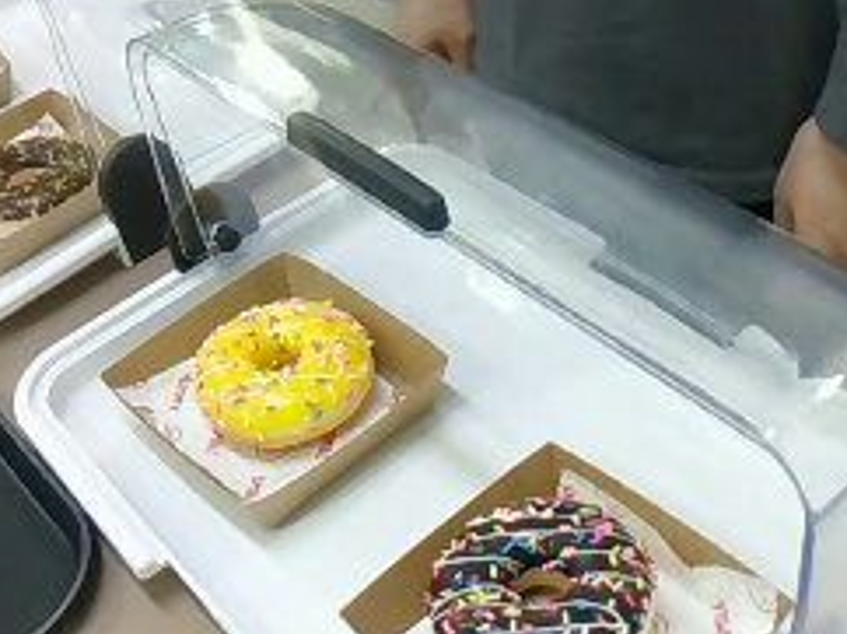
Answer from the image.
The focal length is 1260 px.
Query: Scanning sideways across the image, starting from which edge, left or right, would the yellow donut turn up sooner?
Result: Left.
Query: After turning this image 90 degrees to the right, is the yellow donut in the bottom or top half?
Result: Top.
